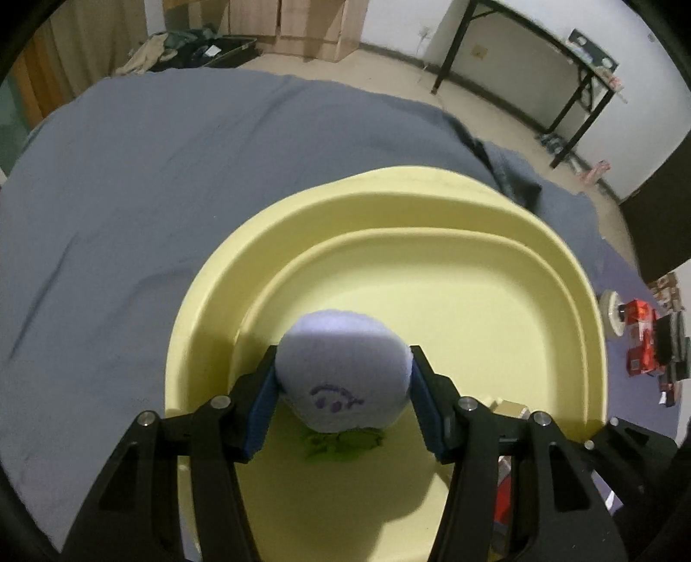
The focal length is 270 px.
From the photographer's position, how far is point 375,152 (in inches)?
6.38

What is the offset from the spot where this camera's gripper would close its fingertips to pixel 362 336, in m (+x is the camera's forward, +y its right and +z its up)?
(-0.041, 0.007, 0.018)

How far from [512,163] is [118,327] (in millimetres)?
287

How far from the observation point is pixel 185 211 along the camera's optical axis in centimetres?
12.9

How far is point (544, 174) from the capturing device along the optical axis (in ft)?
3.282

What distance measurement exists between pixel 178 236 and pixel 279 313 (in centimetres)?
7.4

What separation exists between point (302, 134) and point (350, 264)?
10.5 centimetres

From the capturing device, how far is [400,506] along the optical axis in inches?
3.95

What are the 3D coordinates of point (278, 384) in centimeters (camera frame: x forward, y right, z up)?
(9.9, -2.5, -4.0)

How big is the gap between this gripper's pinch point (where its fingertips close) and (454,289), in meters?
0.071

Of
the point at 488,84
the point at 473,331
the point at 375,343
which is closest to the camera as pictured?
the point at 375,343

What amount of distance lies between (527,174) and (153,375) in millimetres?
284

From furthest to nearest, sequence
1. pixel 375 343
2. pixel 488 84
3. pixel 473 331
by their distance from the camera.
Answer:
1. pixel 488 84
2. pixel 473 331
3. pixel 375 343

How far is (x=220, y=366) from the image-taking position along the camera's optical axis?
0.310 ft

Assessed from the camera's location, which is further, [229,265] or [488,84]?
[488,84]

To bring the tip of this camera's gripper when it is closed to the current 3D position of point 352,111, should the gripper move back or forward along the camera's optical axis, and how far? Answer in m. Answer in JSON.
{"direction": "forward", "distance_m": 0.045}

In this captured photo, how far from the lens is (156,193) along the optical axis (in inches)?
5.08

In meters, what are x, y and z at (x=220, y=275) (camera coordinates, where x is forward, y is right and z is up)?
(0.089, -0.044, 0.004)

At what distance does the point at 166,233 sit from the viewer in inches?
4.82

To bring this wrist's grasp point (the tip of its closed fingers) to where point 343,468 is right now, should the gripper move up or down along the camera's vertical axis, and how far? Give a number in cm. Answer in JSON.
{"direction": "down", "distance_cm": 5.4}

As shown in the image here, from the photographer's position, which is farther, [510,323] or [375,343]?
[510,323]

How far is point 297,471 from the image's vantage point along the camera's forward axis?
0.103 meters

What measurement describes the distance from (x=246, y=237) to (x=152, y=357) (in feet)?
0.251

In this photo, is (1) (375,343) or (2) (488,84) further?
(2) (488,84)

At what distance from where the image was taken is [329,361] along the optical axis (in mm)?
91

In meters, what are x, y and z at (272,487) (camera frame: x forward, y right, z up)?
(0.097, -0.033, -0.097)

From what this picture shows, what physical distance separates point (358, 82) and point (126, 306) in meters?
1.357
